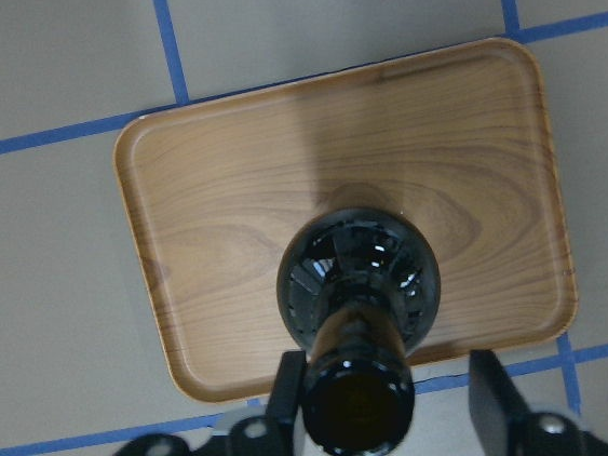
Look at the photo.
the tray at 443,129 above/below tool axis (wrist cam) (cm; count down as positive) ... -8.6
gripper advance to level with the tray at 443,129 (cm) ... 21.0
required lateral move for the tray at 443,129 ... right
